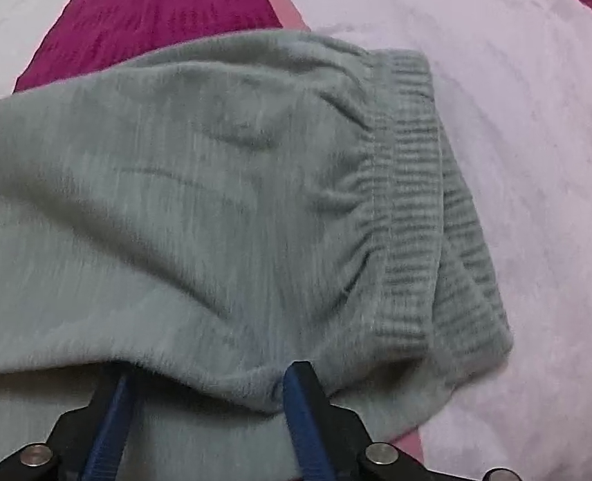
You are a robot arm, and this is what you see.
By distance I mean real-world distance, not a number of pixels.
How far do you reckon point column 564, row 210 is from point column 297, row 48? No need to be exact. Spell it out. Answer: Twelve centimetres
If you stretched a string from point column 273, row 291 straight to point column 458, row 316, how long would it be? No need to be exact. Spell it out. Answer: Six centimetres
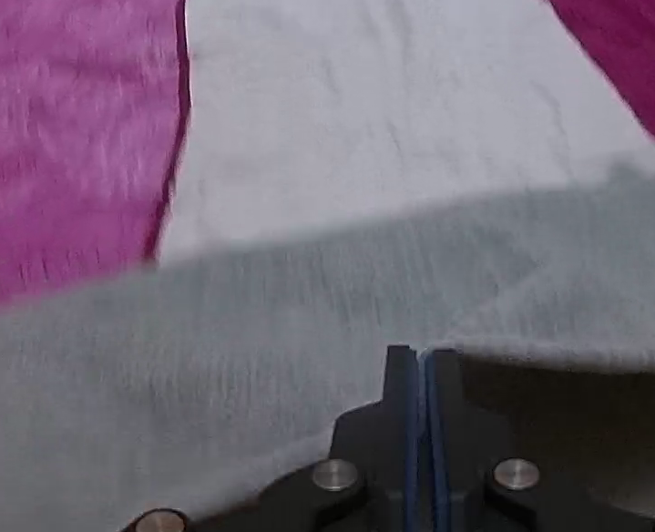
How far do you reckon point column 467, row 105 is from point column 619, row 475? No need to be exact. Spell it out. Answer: Twenty-three centimetres
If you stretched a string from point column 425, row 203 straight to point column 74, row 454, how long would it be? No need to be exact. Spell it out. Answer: Twenty centimetres
